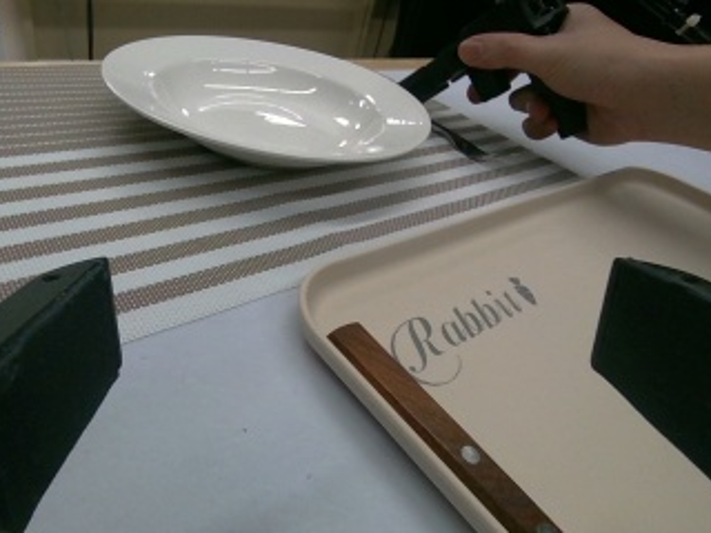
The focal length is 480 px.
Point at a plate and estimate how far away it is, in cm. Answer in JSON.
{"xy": [276, 105], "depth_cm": 36.7}
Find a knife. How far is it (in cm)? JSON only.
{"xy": [436, 74], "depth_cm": 38.8}
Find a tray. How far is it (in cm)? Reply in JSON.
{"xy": [509, 269], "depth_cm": 25.5}
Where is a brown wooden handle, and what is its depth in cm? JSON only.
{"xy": [503, 496], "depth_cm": 13.7}
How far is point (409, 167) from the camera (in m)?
0.341
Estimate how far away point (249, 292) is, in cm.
20.7
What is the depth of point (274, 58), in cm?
39.0
